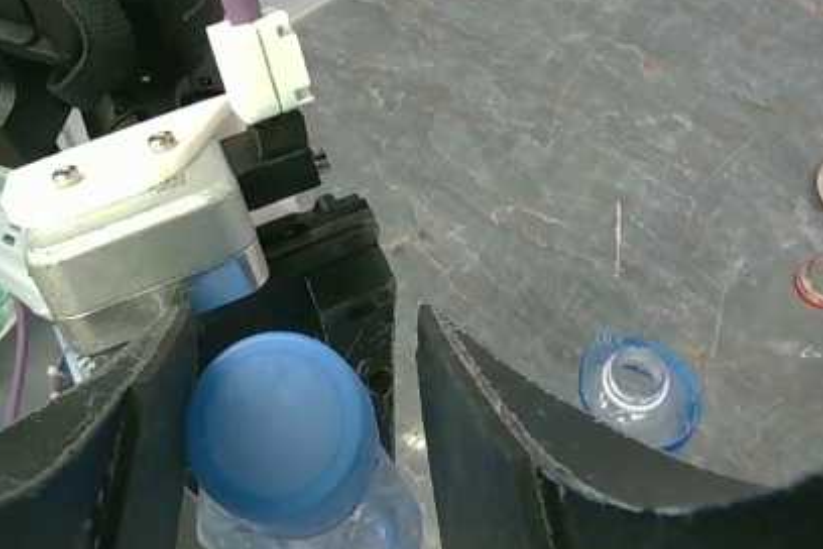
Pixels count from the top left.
Suppose the photo fades out column by column, beginning on the left. Is the blue cap at (283, 438) gone before the middle of the picture? yes
For someone standing behind the camera and looking the same way, is the blue cap at (283, 438) to their right or left? left
